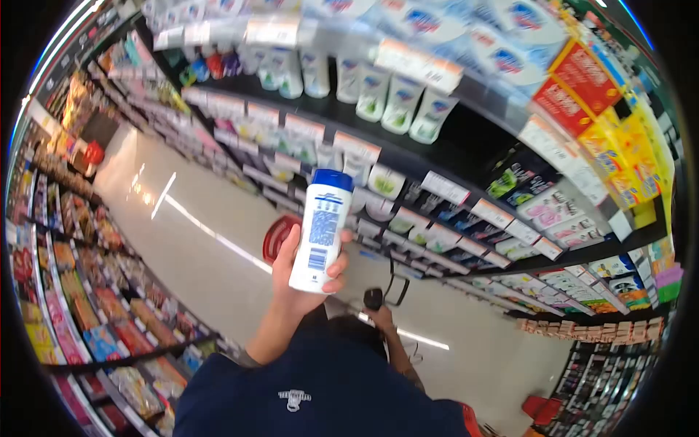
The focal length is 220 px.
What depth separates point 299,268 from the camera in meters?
0.26

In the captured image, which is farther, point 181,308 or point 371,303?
point 181,308

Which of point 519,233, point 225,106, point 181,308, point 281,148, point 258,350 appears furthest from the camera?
point 181,308

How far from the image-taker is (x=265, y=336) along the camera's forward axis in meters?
0.31

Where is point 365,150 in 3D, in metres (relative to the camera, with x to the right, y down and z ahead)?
(0.032, -0.121, 0.429)

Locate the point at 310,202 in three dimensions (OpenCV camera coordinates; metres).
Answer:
(-0.047, -0.012, 0.274)

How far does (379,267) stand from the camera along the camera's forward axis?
146.3cm

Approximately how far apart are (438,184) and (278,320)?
0.37 m

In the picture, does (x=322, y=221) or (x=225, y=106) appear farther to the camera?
(x=225, y=106)

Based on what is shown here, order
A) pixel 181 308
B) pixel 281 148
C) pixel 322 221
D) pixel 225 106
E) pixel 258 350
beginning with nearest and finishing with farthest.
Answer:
pixel 322 221
pixel 258 350
pixel 225 106
pixel 281 148
pixel 181 308

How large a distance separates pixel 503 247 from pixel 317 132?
0.61m

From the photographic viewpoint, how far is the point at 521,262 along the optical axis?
587mm

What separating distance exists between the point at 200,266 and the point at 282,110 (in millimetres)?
2674

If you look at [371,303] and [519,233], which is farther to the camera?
[371,303]

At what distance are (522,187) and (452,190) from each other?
0.14m

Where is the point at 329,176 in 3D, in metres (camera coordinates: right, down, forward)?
(-0.025, -0.046, 0.285)

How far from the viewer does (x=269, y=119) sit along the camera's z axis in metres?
0.47

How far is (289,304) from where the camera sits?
11.28 inches

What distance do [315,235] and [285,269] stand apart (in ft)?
0.20

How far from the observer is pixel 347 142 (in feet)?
1.42

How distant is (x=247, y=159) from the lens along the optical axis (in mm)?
912

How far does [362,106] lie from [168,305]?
2.18 m

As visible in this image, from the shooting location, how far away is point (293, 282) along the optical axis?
10.17 inches
